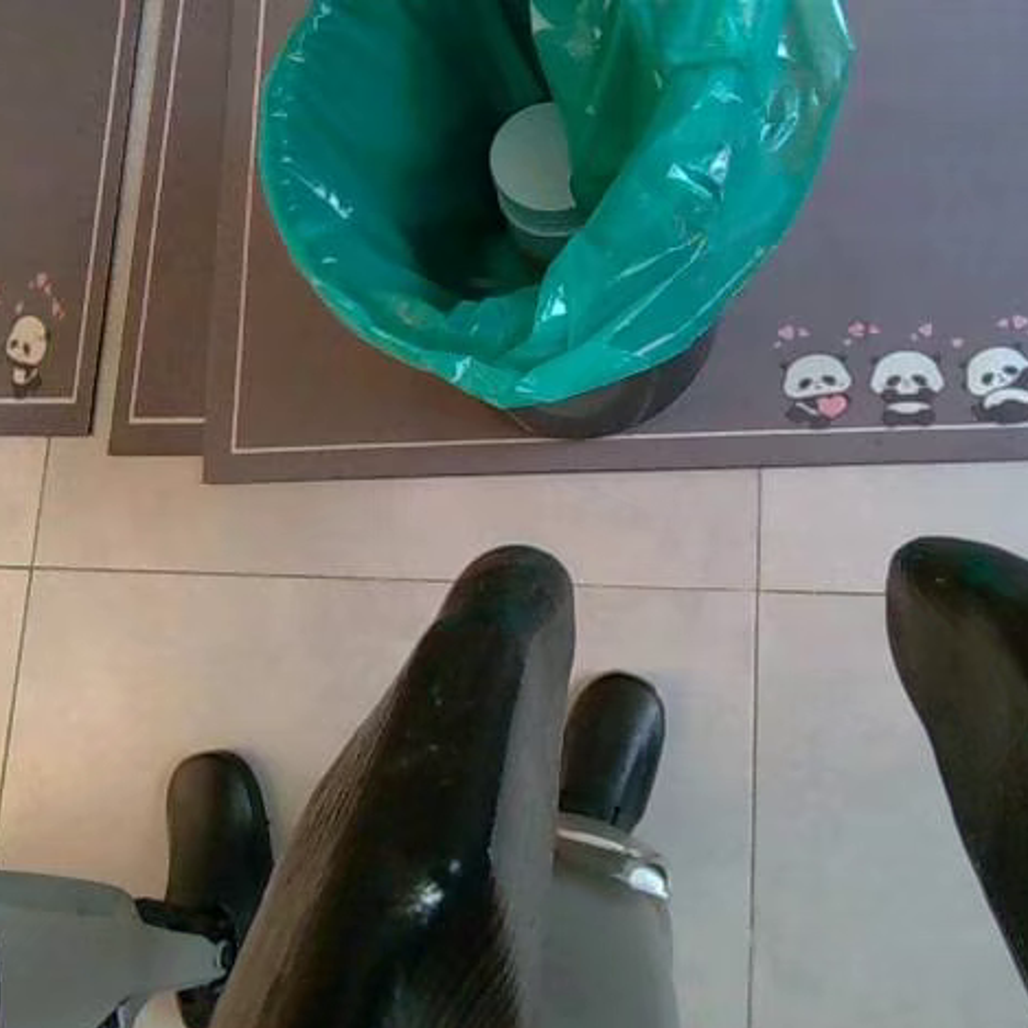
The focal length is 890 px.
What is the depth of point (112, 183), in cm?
71.9
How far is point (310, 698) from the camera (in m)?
0.648
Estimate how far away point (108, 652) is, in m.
0.670
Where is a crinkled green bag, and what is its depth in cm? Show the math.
Location: (698, 104)
Opposite edges: (270, 203), (798, 203)
Apparent size = 798 − 270 = 528 px
True size ≈ 24.5 cm
Depth = focal length × true size ÷ apparent size = 890 × 24.5 ÷ 528 = 41.3 cm
